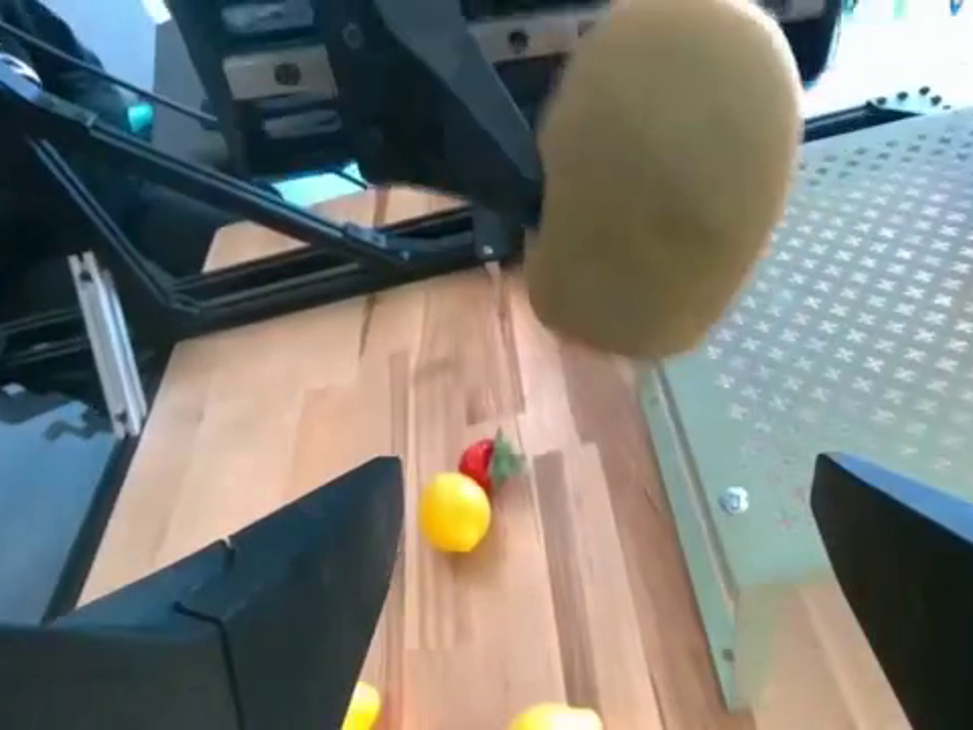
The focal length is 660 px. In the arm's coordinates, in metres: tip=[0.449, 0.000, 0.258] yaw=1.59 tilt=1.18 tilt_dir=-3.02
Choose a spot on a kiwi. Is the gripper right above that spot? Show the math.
Kiwi: pixel (667, 173)
Going straight down, the gripper lands: below the picture
Gap right in the picture ~ 0.016 m
Gap up in the picture ~ 0.039 m
Picture right, in the arm's axes = (cos(yaw), sin(yaw)) = (cos(1.59), sin(1.59)) = (-0.019, 1.000)
Picture up, in the arm's axes = (-sin(yaw), cos(yaw)) = (-1.000, -0.019)
Move = gap right * picture right + gap up * picture up = 0.016 * (-0.019, 1.000) + 0.039 * (-1.000, -0.019) = (-0.039, 0.015) m
New position = tip + move = (0.449, 0.000) + (-0.039, 0.015) = (0.410, 0.015) m
Distance to move = sqrt((-0.039)**2 + 0.015**2) = 0.042 m
Lined up (within 0.02 m)? 0.042 >= 0.02, so no
